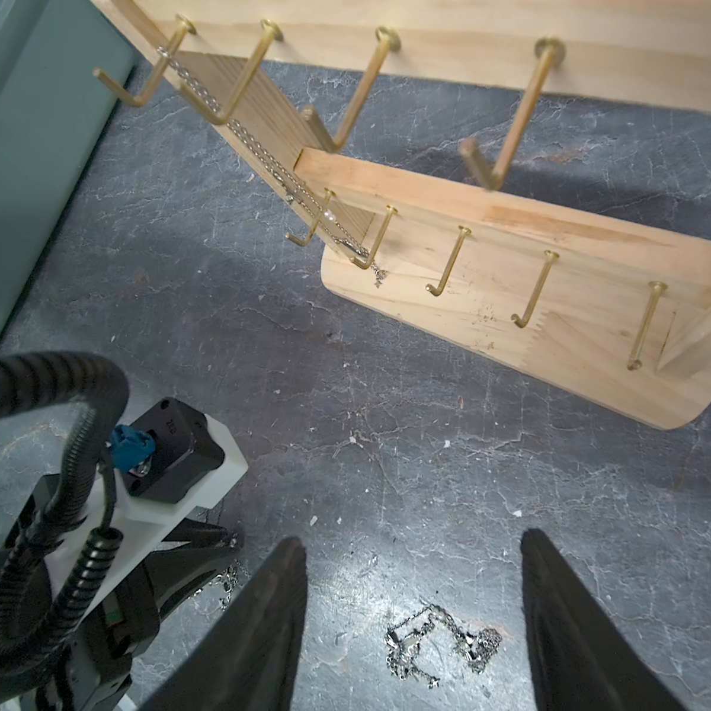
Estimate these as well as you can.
The peg near <551, 48> is positioned to the gripper's right.
To point right at the wooden stand near <622, 309>, I need to shift 12cm to the right and 0cm up.
Along the tool axis, the peg near <551, 48> sits beyond the tool tip by 4cm.
In the gripper frame, the peg near <551, 48>'s up/down displacement from the approach line is 10cm up.
